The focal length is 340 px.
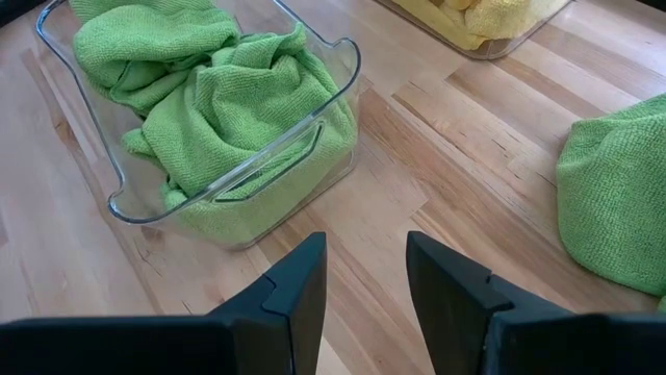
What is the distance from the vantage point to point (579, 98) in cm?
28.2

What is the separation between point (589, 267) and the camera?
0.217 m

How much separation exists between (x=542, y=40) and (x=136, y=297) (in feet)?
1.394

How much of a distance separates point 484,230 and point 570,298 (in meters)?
0.068

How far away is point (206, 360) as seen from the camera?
36mm

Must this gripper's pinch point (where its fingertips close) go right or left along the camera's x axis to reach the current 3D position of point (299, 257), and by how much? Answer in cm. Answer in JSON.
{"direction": "left", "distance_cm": 2.0}

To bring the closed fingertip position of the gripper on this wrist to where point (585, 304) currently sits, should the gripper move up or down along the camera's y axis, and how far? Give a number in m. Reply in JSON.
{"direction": "down", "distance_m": 0.057}

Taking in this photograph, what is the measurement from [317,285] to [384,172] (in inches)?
8.27

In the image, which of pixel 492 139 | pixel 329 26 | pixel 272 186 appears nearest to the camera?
pixel 272 186

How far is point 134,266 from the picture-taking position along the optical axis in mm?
285

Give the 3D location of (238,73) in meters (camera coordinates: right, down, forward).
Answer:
(-0.069, -0.079, 0.232)

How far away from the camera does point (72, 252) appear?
30.2cm

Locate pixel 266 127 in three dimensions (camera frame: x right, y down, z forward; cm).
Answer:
(-5.3, -4.5, 24.7)

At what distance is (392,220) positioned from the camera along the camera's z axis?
10.44 inches

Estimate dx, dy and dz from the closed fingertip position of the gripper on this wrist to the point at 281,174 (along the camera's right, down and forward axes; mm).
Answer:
(-48, -28, 111)

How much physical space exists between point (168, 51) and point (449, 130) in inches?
9.34

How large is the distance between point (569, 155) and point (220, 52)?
10.76 inches

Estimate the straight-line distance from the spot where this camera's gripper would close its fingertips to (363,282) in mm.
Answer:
148

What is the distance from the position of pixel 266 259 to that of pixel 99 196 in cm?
18.9

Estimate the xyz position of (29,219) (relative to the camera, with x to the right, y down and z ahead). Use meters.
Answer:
(-0.302, 0.030, 0.326)

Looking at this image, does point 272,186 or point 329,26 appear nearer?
point 272,186

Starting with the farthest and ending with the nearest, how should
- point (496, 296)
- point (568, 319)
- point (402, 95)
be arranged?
point (402, 95) > point (496, 296) > point (568, 319)

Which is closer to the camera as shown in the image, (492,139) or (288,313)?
(288,313)

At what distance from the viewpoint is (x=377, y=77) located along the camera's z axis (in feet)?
1.076

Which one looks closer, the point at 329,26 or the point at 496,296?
the point at 496,296

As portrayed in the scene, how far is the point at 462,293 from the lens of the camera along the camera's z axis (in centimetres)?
6.8

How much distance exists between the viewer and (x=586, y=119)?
0.896 ft
